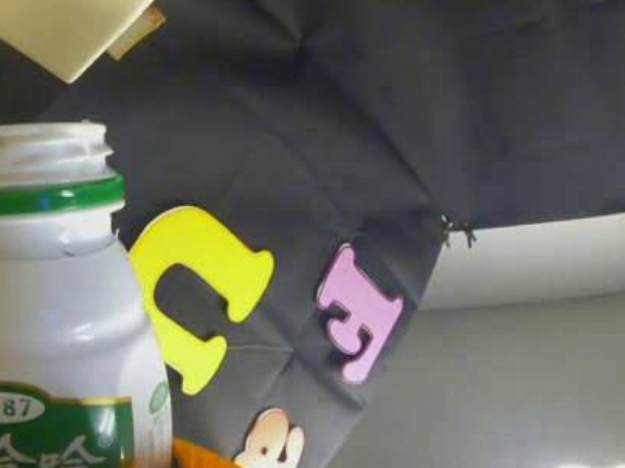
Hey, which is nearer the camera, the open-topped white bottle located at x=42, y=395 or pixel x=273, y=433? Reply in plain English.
Pretty sure it's the open-topped white bottle located at x=42, y=395.
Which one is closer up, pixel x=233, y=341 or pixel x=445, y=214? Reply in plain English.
Pretty sure it's pixel x=233, y=341.
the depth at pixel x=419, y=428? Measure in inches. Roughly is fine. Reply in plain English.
Somewhere near 88 inches.
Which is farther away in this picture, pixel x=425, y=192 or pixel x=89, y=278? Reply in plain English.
Pixel x=425, y=192 is deeper.
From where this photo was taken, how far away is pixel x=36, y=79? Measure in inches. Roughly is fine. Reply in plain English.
Its depth is about 30 inches.
